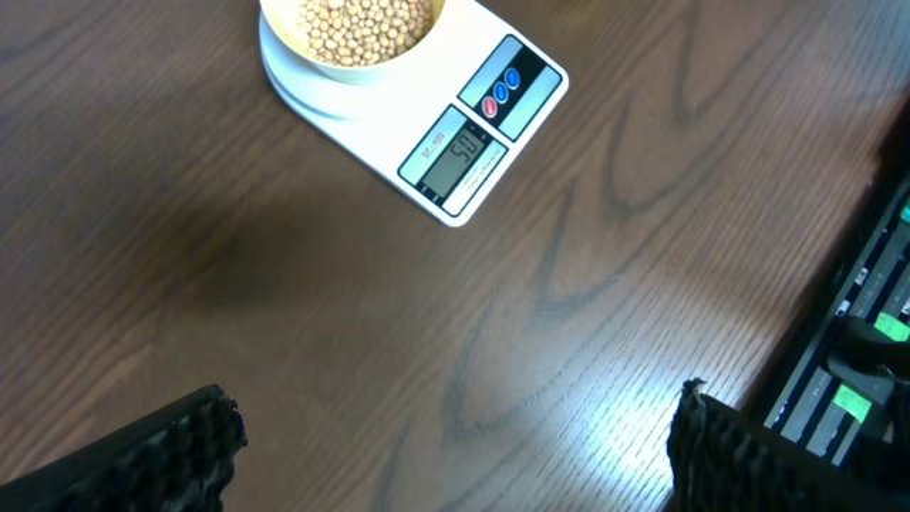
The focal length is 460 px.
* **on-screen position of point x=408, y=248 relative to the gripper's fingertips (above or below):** above
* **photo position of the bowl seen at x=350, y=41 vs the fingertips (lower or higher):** higher
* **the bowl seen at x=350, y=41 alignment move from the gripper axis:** 7.4 cm to the left; 6.6 cm up
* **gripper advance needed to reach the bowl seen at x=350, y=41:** 27.4 cm
